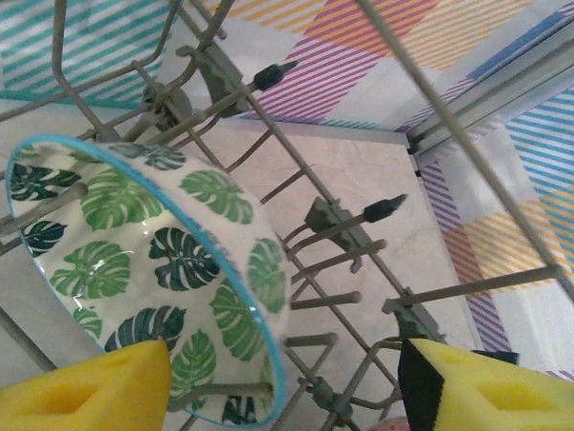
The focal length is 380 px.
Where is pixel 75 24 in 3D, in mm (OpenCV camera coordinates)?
(-116, -105, 201)

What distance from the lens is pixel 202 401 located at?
0.499ft

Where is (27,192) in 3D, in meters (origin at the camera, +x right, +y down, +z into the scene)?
(-0.096, -0.008, 0.135)

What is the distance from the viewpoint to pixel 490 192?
0.43 meters

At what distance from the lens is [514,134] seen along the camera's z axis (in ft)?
1.34

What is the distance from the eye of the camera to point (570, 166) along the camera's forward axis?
0.37 m

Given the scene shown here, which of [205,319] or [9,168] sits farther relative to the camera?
[205,319]

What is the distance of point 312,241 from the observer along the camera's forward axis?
227 millimetres

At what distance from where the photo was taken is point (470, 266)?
0.46 m

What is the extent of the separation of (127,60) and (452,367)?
245mm

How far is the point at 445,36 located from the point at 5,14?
307mm

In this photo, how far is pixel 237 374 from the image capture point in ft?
0.49

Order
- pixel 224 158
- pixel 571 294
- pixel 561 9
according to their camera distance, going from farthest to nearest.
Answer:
pixel 561 9 > pixel 224 158 > pixel 571 294

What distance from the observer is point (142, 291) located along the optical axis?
7.11 inches

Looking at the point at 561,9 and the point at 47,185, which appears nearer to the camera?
the point at 47,185

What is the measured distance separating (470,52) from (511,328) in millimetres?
301

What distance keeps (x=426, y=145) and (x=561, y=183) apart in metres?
0.14

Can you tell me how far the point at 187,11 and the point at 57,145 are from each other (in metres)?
0.14

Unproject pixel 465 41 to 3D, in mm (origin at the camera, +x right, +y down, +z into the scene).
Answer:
(156, -152, 328)

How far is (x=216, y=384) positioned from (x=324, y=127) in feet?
0.97

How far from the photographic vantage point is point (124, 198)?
0.16 metres

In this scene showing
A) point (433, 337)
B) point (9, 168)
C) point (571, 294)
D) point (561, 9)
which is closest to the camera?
point (9, 168)
